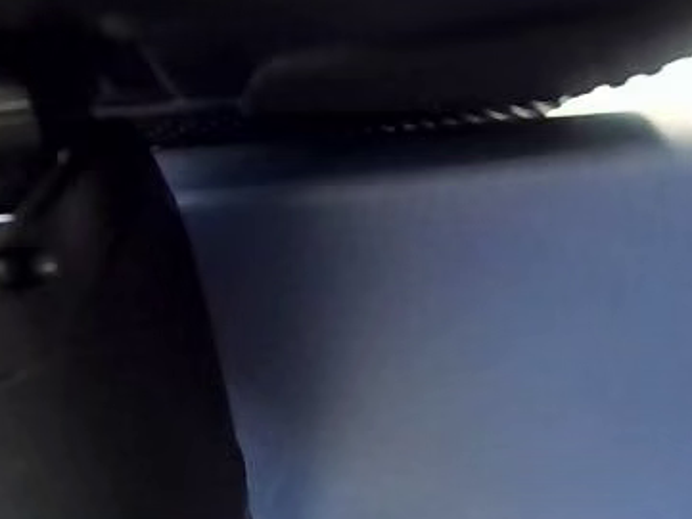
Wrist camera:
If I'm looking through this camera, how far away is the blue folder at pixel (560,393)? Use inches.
About 3.5 in.
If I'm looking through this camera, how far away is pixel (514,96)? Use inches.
About 2.7 in.
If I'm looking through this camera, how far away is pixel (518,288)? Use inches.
About 3.2 in.
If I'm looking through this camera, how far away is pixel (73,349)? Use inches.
About 2.0 in.
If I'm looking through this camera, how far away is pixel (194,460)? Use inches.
About 2.5 in.
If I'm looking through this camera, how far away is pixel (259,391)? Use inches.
About 3.5 in.
